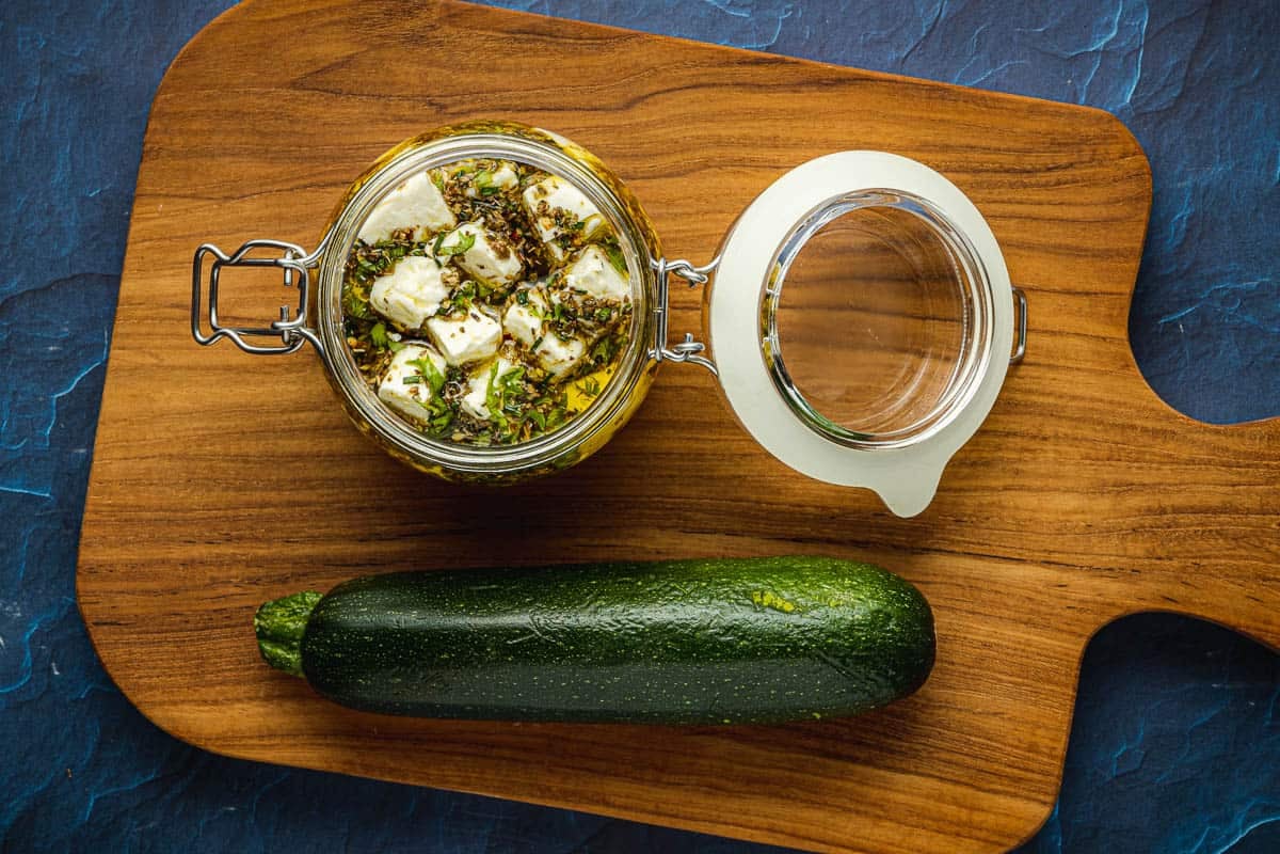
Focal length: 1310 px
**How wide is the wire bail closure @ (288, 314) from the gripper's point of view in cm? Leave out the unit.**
3.3

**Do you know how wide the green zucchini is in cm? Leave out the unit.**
4.7

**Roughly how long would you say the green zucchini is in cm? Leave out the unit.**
20.5

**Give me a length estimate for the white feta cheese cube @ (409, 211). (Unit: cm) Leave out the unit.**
2.4

